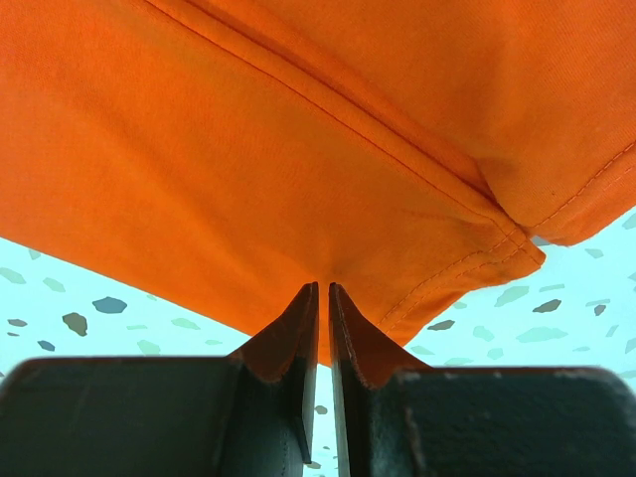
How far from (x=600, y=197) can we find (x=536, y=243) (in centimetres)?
3.2

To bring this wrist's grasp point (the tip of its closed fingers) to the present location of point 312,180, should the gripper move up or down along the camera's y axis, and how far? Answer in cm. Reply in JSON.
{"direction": "up", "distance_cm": 3.9}

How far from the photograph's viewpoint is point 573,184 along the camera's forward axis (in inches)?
4.77

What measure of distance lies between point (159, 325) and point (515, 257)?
0.163m

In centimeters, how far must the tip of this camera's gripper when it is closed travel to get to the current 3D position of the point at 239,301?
4.5

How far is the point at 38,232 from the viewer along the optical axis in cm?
14.4

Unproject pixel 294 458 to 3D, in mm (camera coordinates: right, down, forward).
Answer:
(-5, 36, 65)

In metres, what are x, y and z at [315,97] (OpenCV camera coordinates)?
(-0.003, -0.042, 0.112)

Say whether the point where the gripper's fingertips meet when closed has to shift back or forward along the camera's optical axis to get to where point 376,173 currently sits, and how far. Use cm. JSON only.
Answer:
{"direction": "back", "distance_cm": 2.3}

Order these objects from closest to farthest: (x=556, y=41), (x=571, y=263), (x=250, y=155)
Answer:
(x=556, y=41) < (x=250, y=155) < (x=571, y=263)

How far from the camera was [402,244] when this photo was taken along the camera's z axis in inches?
5.77

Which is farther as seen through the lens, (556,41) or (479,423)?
(556,41)

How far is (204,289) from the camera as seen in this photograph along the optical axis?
169 millimetres

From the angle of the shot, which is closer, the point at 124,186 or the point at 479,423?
the point at 479,423

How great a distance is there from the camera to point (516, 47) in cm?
10.0

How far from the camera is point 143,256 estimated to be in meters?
0.155

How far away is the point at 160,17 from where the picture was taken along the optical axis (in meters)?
0.097

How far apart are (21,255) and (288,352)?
0.464ft

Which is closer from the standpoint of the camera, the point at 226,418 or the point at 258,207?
the point at 226,418

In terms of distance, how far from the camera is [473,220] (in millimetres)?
133

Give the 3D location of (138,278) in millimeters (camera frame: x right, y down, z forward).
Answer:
(-78, 14, 163)

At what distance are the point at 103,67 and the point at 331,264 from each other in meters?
0.099

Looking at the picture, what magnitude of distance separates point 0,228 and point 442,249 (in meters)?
0.164

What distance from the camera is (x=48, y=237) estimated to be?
146 millimetres

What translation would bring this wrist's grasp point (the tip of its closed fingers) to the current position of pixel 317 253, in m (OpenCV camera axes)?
(-0.002, -0.014, 0.004)

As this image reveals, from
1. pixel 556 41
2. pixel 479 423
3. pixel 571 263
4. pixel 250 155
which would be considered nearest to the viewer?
pixel 479 423

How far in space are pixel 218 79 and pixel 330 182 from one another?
0.047 metres
